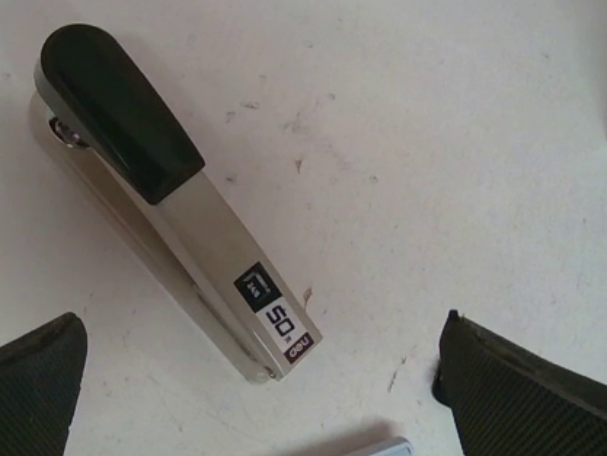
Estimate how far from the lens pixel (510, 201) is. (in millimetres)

317 mm

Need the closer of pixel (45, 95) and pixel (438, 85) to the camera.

pixel (45, 95)

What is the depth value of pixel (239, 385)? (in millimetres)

237 mm

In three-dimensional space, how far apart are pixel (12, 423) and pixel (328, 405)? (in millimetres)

167 mm

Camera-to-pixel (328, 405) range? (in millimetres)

250 mm

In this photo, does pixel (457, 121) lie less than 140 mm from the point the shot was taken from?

nope

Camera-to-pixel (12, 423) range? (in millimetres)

103 mm

